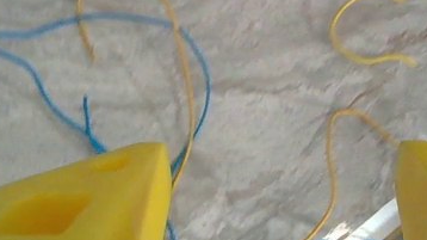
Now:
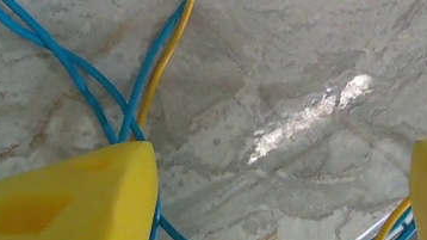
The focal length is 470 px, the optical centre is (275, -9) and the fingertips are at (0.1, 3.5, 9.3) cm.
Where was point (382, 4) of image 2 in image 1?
[292, 142]
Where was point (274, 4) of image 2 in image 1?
[232, 146]
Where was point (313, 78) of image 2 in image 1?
[255, 187]
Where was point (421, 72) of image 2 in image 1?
[320, 181]
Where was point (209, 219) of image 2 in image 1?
out of view
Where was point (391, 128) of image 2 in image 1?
[304, 215]
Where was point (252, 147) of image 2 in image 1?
[224, 227]
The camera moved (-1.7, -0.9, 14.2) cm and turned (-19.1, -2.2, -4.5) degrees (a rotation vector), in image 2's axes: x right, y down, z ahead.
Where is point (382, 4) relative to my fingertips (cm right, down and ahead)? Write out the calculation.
Match in image 1: (292, 142)
Lens distortion: small
Corrected for the turn = (292, 142) rotated by (19.1, 2.2, 4.5) degrees = (304, -18)
Shift in x = 304 - 382 = -78 px
Pixels from centre = 304 - 275 = 29 px
Depth = (focal length · move right - pixels from centre · move ahead) / shift = (470 · (-1.7) - 29 · 14.2) / (-78) = (-799 - 411.8) / (-78) = -1210.8 / (-78) = 15.5 cm
Right of the camera = (x - centre x) · depth / focal length = (382 - 275) · 15.5 / 470 = 3.5 cm
Down from the camera = (y - centre y) · depth / focal length = (4 - (-9)) · 15.5 / 470 = 0.4 cm
From the fingertips = (right, down, depth) - fingertips = (3.5, 0.4, 15.5) - (0.1, 3.5, 9.3) = (3.4, -3.1, 6.2) cm
Would the fingertips close on that exact spot? no
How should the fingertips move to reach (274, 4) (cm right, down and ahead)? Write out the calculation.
Match in image 1: (232, 146)
Lens distortion: small
Corrected for the turn = (232, 146) rotated by (19.1, 2.2, 4.5) degrees = (247, -19)
Shift in x = 247 - 274 = -27 px
Pixels from centre = 247 - 275 = -28 px
Depth = (focal length · move right - pixels from centre · move ahead) / shift = (470 · (-1.7) - (-28) · 14.2) / (-27) = (-799 - (-397.6)) / (-27) = -401.4 / (-27) = 14.9 cm
Right of the camera = (x - centre x) · depth / focal length = (274 - 275) · 14.9 / 470 = 0.0 cm
Down from the camera = (y - centre y) · depth / focal length = (4 - (-9)) · 14.9 / 470 = 0.4 cm
From the fingertips = (right, down, depth) - fingertips = (0.0, 0.4, 14.9) - (0.1, 3.5, 9.3) = (-0.1, -3.1, 5.6) cm
Would the fingertips close on that exact spot? no
